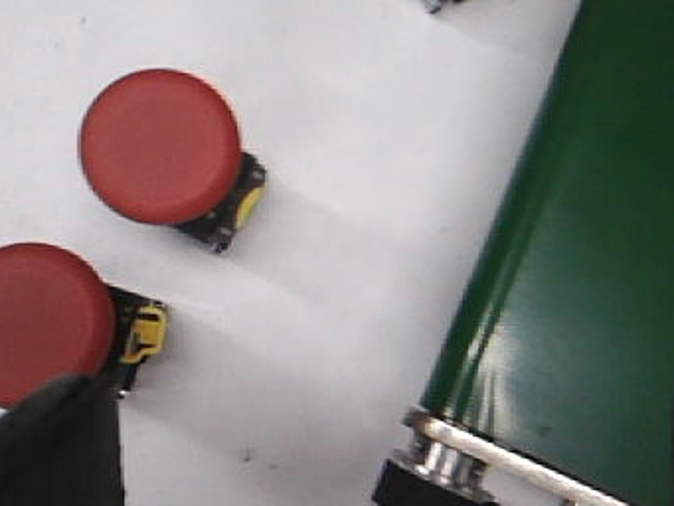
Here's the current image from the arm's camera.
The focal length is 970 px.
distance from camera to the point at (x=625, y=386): 23.3 cm.
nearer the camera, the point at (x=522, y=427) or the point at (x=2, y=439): The point at (x=2, y=439).
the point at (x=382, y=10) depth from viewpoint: 31.5 cm.
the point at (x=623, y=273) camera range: 23.6 cm.
